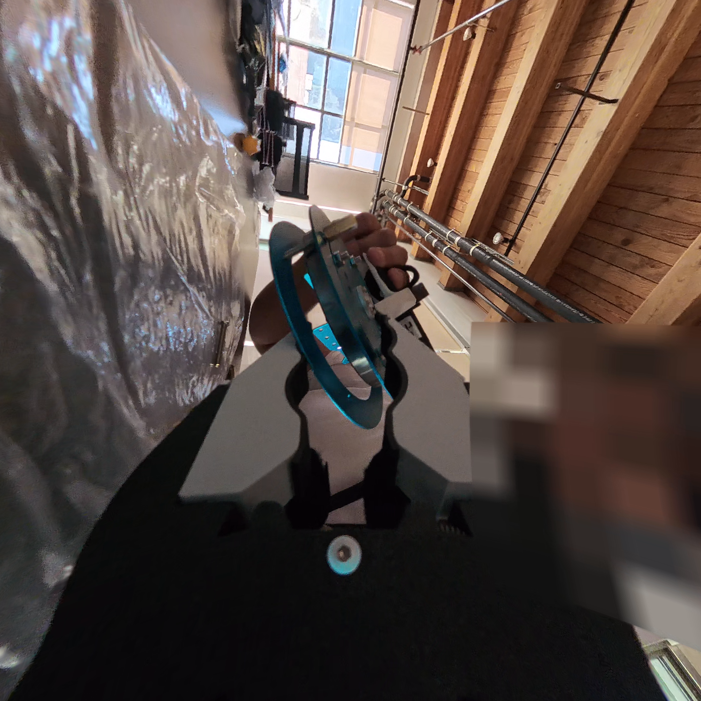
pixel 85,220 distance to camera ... 0.06m
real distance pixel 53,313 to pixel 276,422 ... 0.05m
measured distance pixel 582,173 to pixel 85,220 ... 3.35m
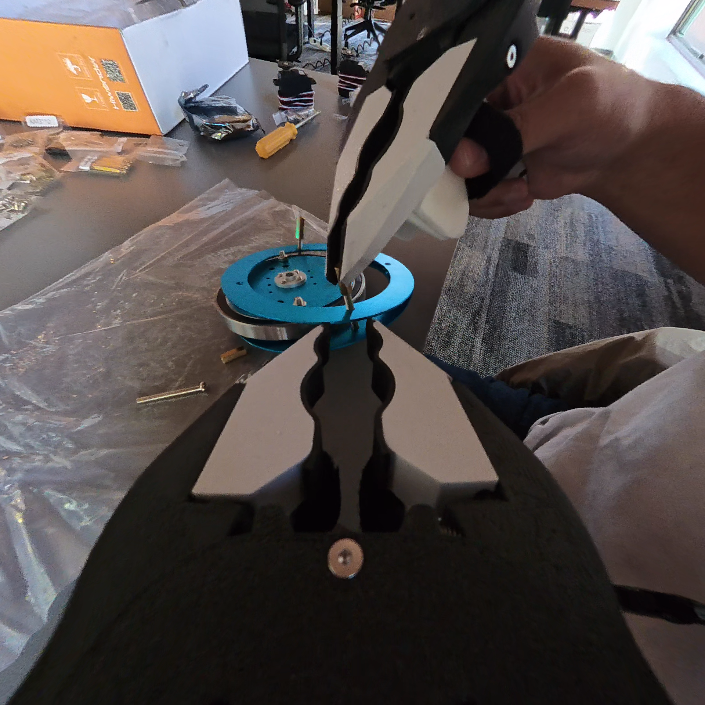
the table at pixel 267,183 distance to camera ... 0.31m
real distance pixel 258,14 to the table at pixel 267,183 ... 2.16m
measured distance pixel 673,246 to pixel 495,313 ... 1.14m
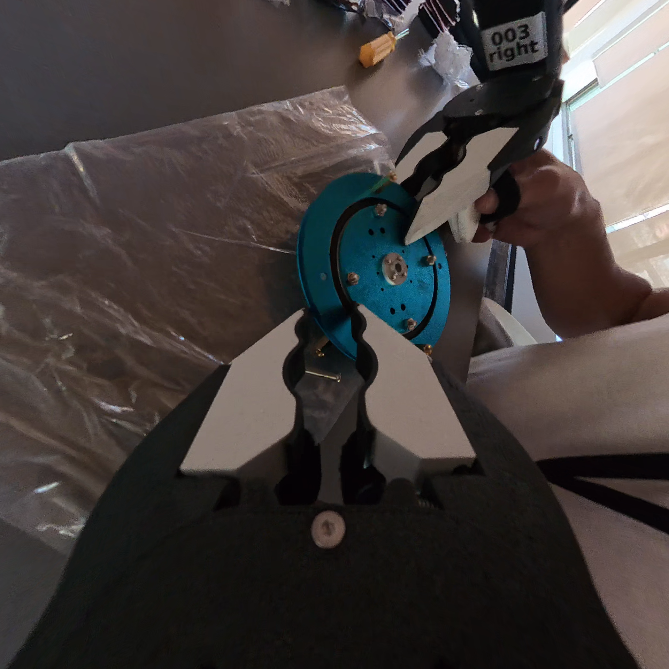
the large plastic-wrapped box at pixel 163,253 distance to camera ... 0.13m
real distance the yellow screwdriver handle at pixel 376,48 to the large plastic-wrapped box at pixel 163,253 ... 0.30m
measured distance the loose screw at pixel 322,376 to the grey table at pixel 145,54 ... 0.20m
